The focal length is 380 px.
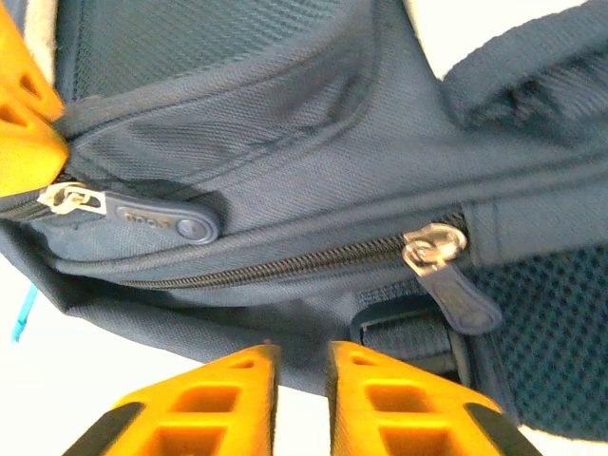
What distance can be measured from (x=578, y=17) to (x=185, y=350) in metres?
0.140

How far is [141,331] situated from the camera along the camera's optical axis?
0.439 feet

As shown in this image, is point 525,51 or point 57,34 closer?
point 525,51

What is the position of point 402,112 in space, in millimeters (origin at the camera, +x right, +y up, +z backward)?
(26, 29, -97)

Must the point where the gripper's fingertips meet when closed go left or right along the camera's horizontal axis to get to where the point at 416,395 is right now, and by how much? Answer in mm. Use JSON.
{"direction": "right", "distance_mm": 21}

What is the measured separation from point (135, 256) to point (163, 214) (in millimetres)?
28

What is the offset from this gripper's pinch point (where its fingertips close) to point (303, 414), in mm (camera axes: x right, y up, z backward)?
(0, -59, -88)

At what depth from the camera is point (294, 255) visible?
0.363 feet

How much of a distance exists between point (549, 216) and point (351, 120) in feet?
0.177

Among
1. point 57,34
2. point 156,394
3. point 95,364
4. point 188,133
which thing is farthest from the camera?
point 95,364

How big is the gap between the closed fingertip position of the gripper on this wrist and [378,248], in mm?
36

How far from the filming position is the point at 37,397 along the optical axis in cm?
27.9

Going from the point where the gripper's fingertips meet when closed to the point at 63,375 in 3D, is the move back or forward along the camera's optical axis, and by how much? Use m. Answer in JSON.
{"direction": "forward", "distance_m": 0.173}

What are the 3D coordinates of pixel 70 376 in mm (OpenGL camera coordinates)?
(-164, -107, -263)

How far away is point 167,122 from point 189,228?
0.103 ft

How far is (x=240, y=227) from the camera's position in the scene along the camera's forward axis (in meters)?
0.110

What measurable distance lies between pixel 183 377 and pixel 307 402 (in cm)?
12.5

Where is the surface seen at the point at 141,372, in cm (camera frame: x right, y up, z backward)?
(-10.0, -9.2, -23.2)

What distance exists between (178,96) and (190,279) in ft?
0.204

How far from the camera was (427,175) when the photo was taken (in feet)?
0.313

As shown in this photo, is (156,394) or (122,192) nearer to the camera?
(156,394)

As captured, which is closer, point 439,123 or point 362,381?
point 362,381

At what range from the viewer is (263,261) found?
0.373ft

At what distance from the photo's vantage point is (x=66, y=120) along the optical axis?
9.1 centimetres

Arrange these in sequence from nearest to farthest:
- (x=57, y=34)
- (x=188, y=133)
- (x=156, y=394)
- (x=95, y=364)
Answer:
1. (x=156, y=394)
2. (x=188, y=133)
3. (x=57, y=34)
4. (x=95, y=364)

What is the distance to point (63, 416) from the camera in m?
0.264

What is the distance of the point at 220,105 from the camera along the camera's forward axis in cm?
8.4
